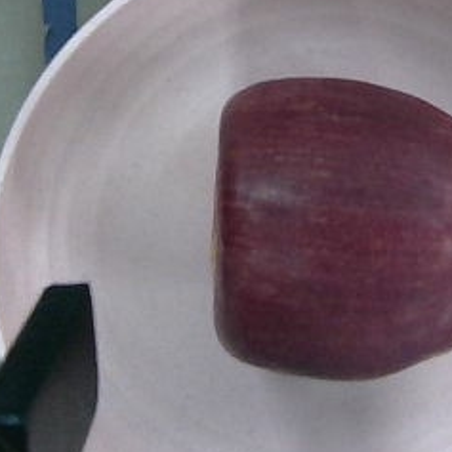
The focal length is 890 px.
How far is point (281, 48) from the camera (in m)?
0.259
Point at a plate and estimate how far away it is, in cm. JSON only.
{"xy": [130, 134], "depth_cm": 26.0}
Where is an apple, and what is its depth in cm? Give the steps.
Pixel: (348, 220)
Opposite edges: (349, 81), (349, 380)
Size in pixels = 380 - 81 = 299 px
Physical size: about 7.2 cm
Depth = focal length * physical size / size in pixels = 890 * 7.2 / 299 = 21.4 cm
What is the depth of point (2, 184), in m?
0.240
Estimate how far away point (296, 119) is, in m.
0.210
